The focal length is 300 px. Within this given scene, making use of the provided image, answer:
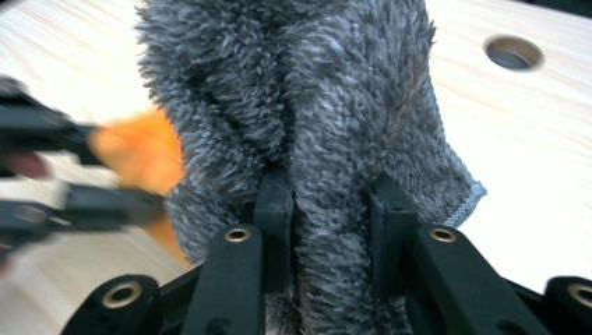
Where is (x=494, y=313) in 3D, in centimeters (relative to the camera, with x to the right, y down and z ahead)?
(3.1, 2.3, 4.7)

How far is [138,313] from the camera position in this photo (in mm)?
52

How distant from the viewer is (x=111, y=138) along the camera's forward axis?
0.11 metres

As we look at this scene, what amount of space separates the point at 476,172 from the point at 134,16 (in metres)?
0.39

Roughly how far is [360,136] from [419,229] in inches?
1.05

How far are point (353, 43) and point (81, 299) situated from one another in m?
0.22

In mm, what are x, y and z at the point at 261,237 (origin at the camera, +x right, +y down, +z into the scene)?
(-8, 16, 70)

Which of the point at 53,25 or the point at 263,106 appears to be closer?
the point at 263,106

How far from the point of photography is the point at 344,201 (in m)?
0.08

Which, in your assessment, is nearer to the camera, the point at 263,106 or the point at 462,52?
the point at 263,106

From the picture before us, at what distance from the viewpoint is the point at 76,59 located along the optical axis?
0.31m

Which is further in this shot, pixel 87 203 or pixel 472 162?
pixel 472 162

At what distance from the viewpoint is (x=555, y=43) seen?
0.954 ft

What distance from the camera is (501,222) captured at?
20.3cm

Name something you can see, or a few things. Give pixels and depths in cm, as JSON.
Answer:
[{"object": "orange plush", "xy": [141, 157], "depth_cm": 11.2}, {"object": "grey cloth", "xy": [328, 140], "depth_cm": 7.7}]

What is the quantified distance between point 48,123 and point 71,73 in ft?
0.73

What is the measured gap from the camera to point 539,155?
228 mm

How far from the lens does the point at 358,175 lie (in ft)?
0.26
